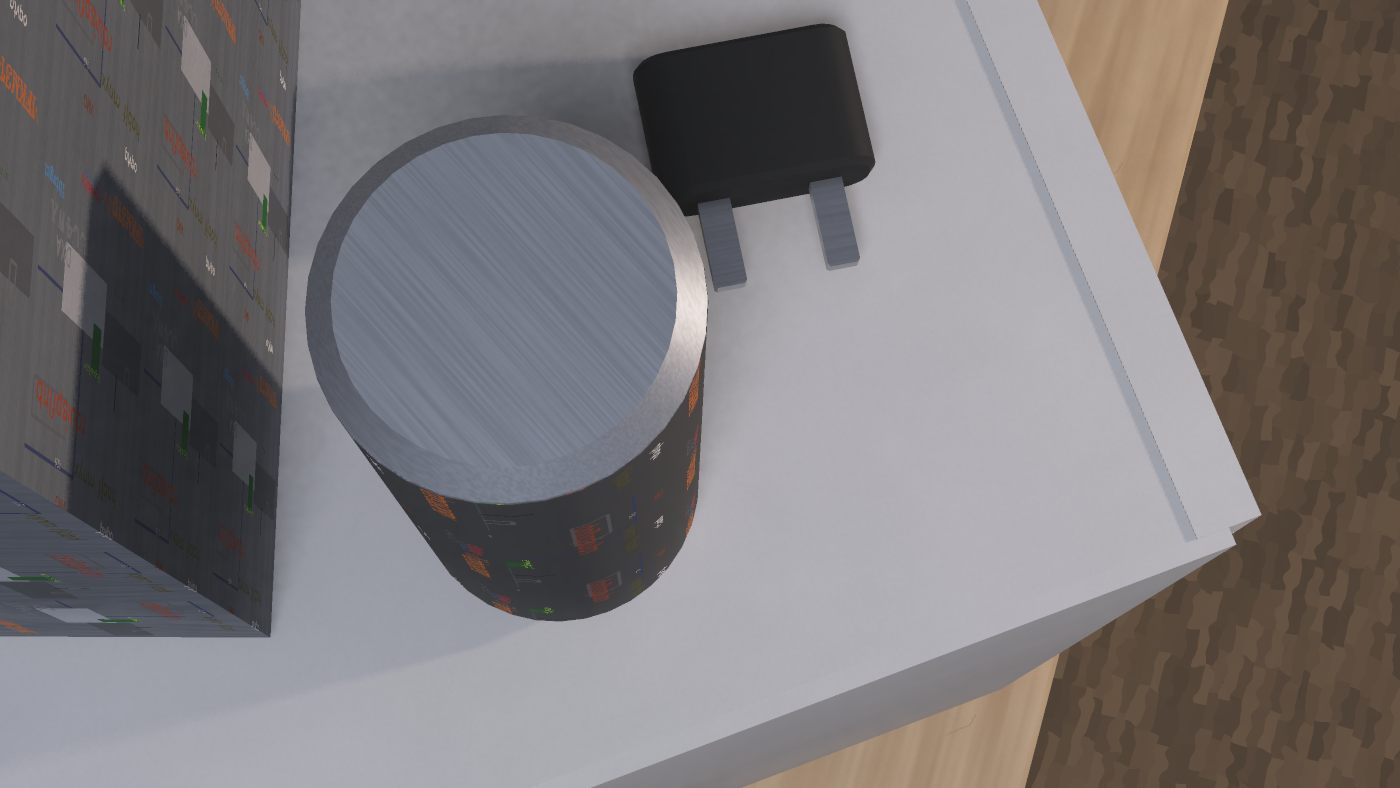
Is the camera closer to the plug at (758, 135) than to the can at (520, 357)? No
How far into the scene is the point at (809, 756), counting from the camera? In centimeters, please. Spell it out. Sixty-five centimetres
How far away from the viewer does the point at (243, 339) sit? In centimeters, please. Spell it out. Thirty-eight centimetres
camera distance: the point at (1041, 659) less than the point at (1074, 407)? No
